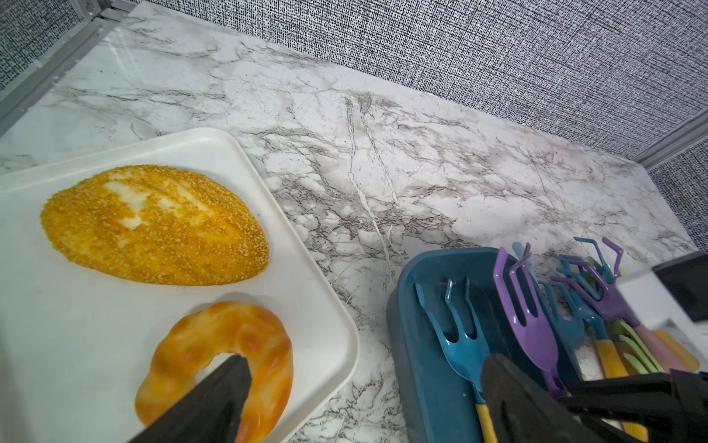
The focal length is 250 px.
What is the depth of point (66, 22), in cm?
36.3
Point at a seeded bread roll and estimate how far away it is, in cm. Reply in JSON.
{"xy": [148, 223], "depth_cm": 18.6}
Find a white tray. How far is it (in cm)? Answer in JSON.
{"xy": [84, 323], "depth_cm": 19.2}
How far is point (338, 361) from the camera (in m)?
0.229
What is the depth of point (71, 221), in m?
0.184
